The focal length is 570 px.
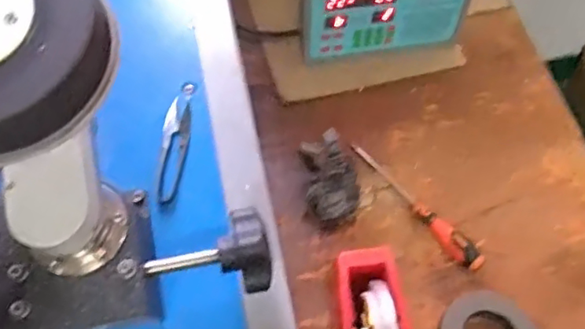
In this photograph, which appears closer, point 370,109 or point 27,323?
point 27,323

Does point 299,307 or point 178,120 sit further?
point 299,307

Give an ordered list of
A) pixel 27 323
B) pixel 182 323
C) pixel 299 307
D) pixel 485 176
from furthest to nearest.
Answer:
pixel 485 176
pixel 299 307
pixel 182 323
pixel 27 323

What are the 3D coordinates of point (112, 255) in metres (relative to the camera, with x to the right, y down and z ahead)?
(-0.130, 0.066, 0.411)

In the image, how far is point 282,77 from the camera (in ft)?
2.62

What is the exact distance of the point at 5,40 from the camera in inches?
11.59

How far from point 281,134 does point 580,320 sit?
16.70 inches

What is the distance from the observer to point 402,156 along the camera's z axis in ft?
2.47

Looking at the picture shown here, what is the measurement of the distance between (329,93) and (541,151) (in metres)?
0.29

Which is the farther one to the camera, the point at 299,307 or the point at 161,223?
the point at 299,307

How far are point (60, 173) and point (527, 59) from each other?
2.197 ft

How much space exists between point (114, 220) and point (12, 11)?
167mm

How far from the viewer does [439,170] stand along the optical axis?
2.453 ft

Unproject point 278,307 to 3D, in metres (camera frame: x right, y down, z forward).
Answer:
(-0.012, 0.121, 0.481)

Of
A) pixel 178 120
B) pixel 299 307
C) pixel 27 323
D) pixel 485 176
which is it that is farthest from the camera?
pixel 485 176

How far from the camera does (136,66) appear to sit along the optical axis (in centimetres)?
54.8

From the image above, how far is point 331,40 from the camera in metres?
0.77

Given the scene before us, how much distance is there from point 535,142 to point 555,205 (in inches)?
3.59

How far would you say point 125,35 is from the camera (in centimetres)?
56.2

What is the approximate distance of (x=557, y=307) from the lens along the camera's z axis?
2.135ft

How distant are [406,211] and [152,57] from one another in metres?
0.37

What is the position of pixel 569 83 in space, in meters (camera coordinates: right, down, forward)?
(0.715, -0.208, 1.461)

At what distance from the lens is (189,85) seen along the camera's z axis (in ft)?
1.75
